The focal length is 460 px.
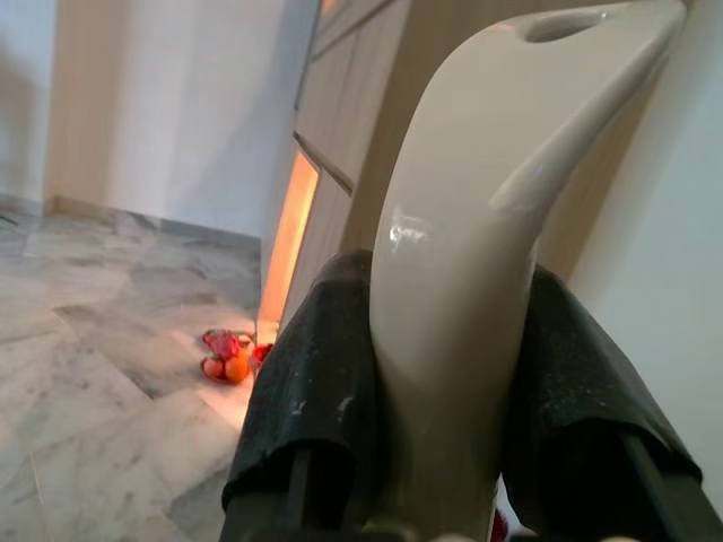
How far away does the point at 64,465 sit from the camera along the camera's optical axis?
3.343ft

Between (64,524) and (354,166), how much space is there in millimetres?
895

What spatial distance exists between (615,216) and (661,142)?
15.0 cm

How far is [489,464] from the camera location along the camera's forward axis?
0.067 metres

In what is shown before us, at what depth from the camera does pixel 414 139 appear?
2.61 inches

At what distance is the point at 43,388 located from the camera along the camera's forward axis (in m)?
1.218

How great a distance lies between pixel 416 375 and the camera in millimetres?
61

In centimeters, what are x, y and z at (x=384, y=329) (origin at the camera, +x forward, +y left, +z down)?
(6.2, -0.3, 0.9)

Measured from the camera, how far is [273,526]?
80mm

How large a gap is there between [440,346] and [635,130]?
93.9 centimetres

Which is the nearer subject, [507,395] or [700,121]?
[507,395]

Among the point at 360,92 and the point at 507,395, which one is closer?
the point at 507,395

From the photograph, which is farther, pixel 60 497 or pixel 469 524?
pixel 60 497

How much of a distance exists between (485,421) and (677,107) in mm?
968

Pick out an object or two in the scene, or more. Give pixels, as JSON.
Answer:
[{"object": "cream dustpan handle", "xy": [476, 237]}]

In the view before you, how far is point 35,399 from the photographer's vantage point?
1.180m

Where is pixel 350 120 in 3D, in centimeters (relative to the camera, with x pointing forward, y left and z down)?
(90.1, 2.3, -28.4)

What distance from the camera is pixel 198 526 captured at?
96.8 cm
